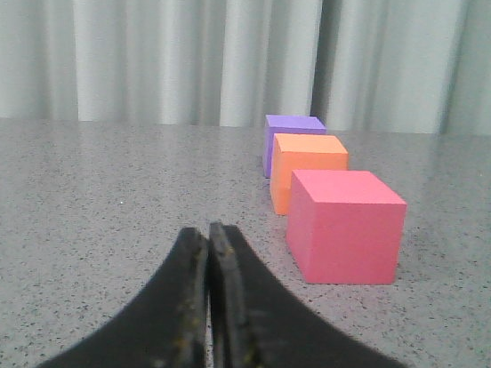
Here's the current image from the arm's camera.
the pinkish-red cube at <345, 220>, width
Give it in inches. roughly 3 inches
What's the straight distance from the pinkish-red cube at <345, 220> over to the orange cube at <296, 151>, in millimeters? About 107 millimeters.
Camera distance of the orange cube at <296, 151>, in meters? It's 0.38 meters away.
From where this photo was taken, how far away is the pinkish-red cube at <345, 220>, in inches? It's roughly 11 inches from the lens.
